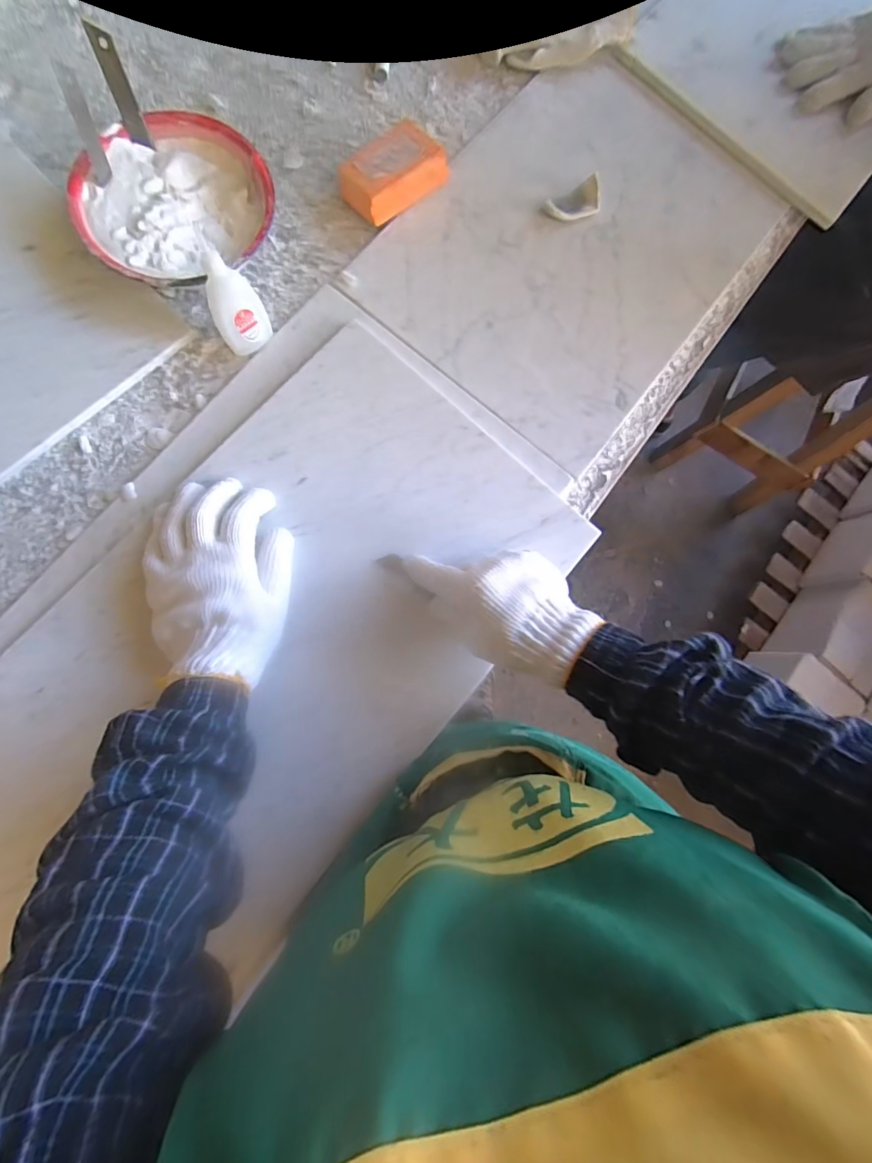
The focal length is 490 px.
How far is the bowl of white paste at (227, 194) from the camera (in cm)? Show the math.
Edges: (66, 199), (276, 199)
Physical span: about 19.1 cm
Span in pixels = 276 - 66 = 210 px
Depth = focal length * physical span / span in pixels = 490 * 19.1 / 210 = 44.6 cm
